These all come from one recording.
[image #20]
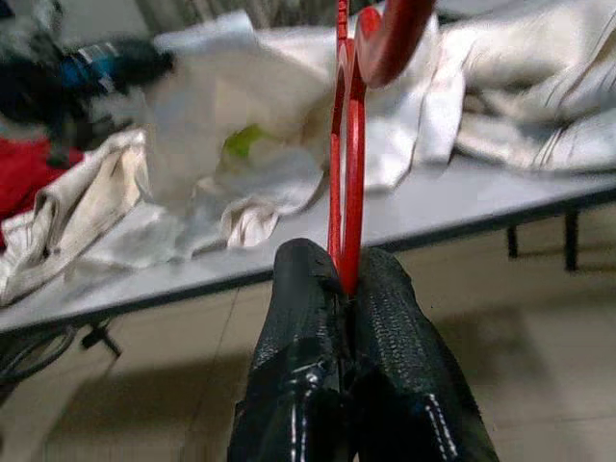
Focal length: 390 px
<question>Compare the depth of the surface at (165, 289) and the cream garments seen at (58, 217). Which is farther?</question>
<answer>The cream garments seen at (58, 217).</answer>
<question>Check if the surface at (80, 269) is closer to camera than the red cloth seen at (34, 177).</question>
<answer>Yep.</answer>
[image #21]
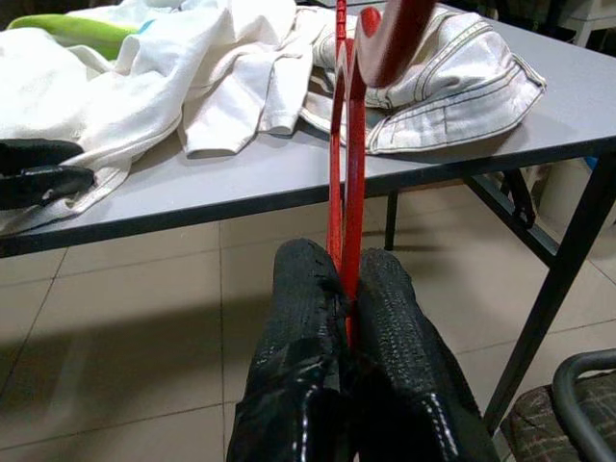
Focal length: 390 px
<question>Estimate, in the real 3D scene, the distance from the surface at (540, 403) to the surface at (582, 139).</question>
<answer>30.3 cm.</answer>
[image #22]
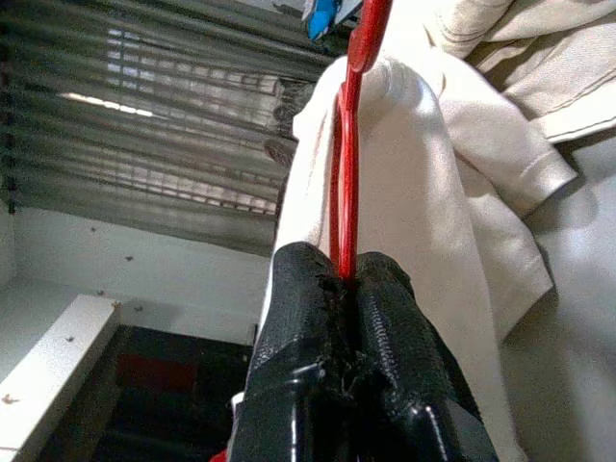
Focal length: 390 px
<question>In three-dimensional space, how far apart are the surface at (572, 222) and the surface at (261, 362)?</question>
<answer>18.7 cm.</answer>
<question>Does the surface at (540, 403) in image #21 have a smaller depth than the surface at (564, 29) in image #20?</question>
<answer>Nope.</answer>
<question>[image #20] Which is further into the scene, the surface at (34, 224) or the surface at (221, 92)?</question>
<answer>The surface at (34, 224).</answer>
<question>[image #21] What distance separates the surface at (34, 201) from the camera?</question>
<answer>26.9 cm.</answer>
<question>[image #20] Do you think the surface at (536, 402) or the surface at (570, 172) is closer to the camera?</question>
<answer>The surface at (570, 172).</answer>
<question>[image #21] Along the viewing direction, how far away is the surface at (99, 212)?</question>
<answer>29.4 cm.</answer>
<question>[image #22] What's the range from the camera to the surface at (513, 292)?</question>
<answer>20.0 cm.</answer>
